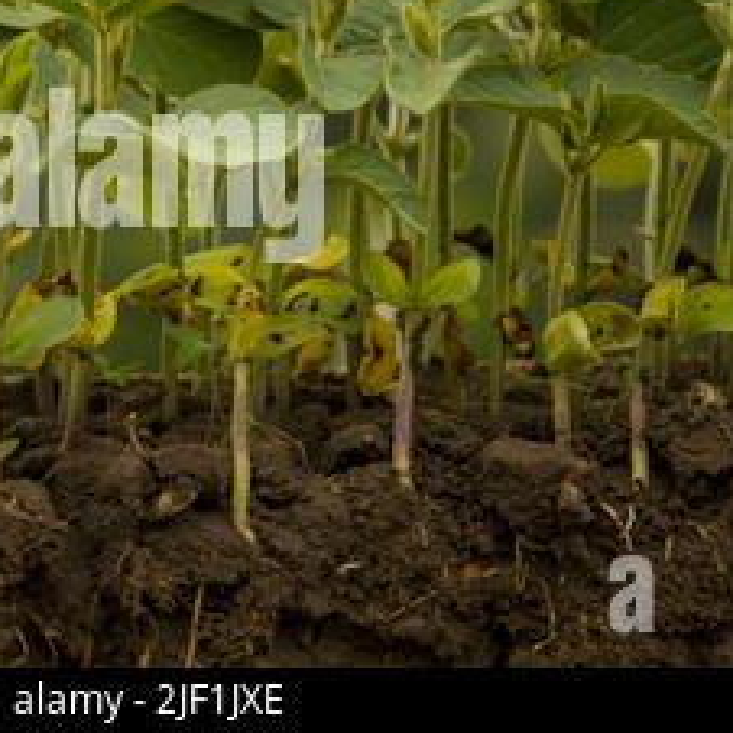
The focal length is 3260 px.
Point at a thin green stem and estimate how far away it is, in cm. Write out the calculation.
Pixel: (507, 251)
Edge pixels: (494, 416), (517, 118)
Span in the image = sqrt((517 - 494)^2 + (416 - 118)^2) = 299 px
Actual span ≈ 9.8 cm
Depth = focal length * actual span / span in the image = 3260 * 9.8 / 299 = 106.8 cm
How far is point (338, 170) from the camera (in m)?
1.00
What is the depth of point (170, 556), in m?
0.98
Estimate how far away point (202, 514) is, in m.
1.00
